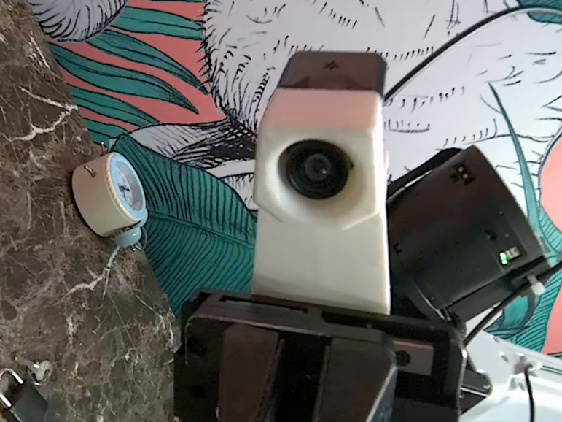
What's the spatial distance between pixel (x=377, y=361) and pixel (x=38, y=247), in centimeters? 39.9 cm
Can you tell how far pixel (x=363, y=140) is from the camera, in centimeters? 13.0 cm
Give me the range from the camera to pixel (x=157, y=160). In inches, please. 28.6 in
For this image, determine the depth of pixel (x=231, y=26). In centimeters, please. 68.7 cm
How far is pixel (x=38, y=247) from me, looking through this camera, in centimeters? 45.0 cm
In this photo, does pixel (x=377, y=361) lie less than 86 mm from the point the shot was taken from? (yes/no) no
